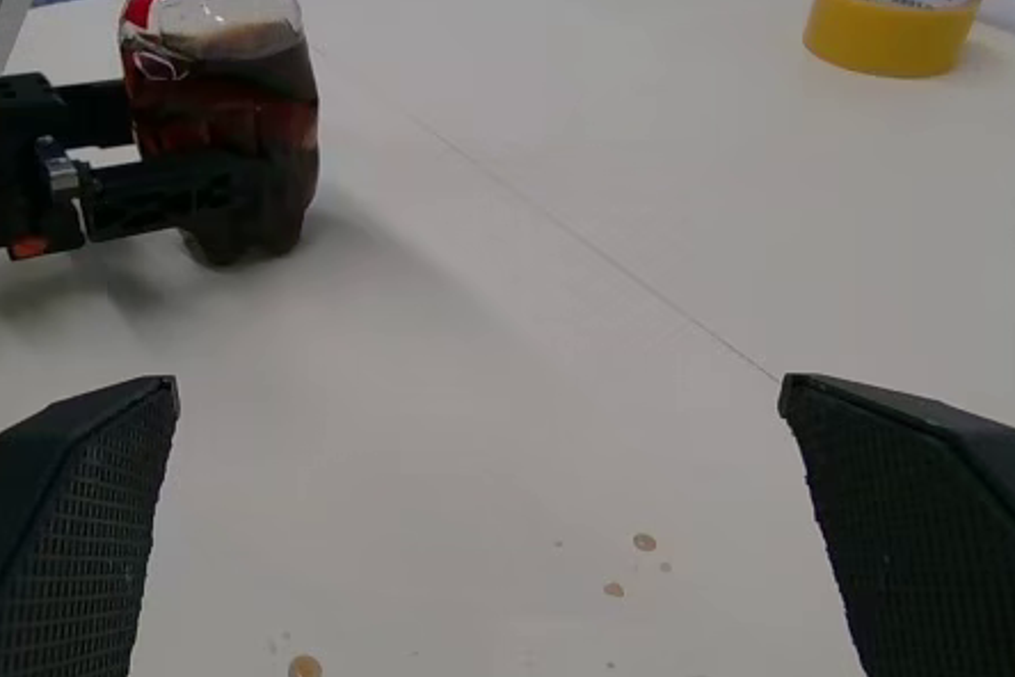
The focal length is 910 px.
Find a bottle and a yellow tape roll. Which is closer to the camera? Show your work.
Bottle: at (213, 49), depth ~ 32.2 cm
Yellow tape roll: at (885, 19), depth ~ 50.3 cm
Compare the depths: 32.2 < 50.3
Closer to the camera: bottle
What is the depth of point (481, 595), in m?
0.246
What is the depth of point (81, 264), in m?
0.367
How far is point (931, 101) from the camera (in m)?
0.492
